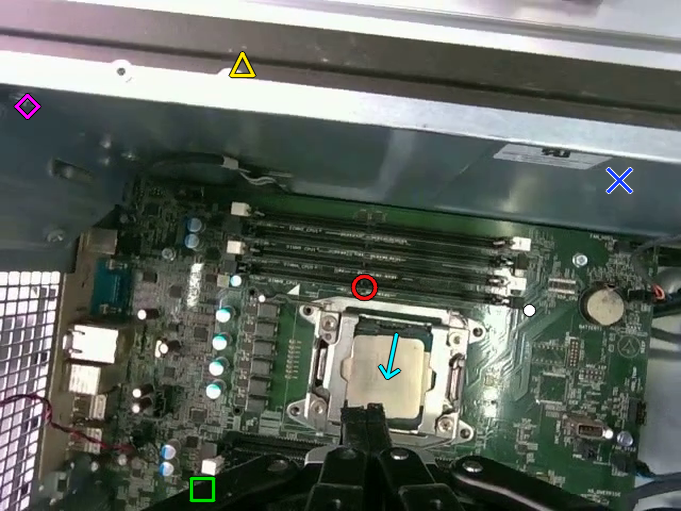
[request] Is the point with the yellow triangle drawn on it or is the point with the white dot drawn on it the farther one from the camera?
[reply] I'd go with the point with the white dot drawn on it.
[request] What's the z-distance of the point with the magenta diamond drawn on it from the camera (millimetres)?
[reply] Its depth is about 128 mm.
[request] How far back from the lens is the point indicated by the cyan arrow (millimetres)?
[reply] Estimated at 224 mm.
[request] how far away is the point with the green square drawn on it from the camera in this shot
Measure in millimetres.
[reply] Looks like 94 mm.
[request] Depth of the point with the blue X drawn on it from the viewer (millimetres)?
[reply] Approximately 138 mm.
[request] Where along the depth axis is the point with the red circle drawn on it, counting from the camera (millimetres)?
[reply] Roughly 232 mm.
